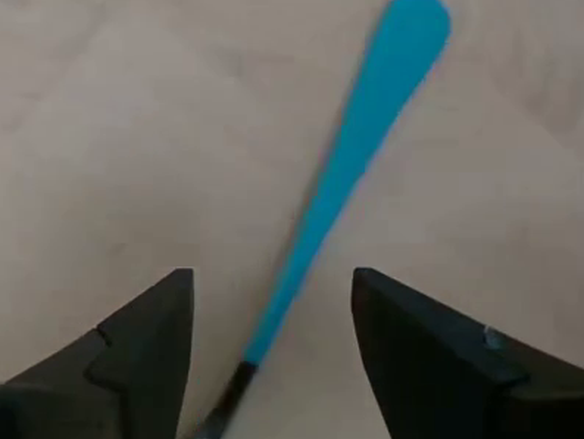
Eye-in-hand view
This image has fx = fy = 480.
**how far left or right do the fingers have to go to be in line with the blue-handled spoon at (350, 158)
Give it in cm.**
2.3 cm right

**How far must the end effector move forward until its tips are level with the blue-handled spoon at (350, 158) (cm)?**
3.1 cm

